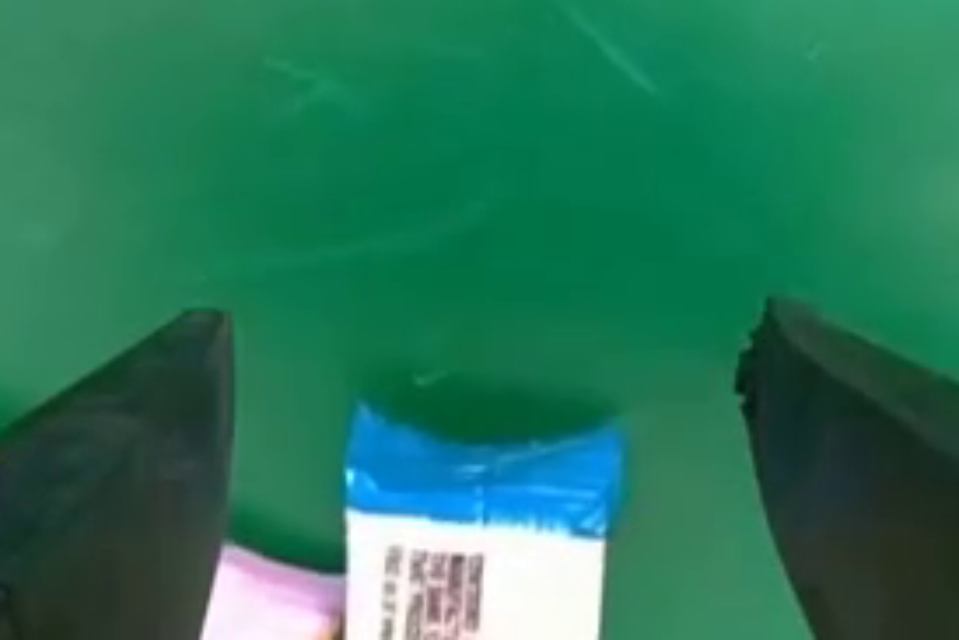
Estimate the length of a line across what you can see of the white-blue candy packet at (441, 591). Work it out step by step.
Physical span ≈ 3.0 cm
Edges: (349, 590), (605, 595)
Span in the image = √((605 - 349)² + (595 - 590)²) = 256 px
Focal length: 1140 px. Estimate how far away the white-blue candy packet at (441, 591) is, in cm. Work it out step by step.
Depth = focal length · physical span / span in the image = 1140 · 3.0 / 256 = 13.4 cm
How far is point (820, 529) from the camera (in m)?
0.088
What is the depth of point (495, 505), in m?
0.130
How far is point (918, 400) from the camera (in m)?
0.081
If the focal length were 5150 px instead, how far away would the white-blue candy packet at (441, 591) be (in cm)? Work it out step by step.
Depth = focal length · physical span / span in the image = 5150 · 3.0 / 256 = 60.4 cm
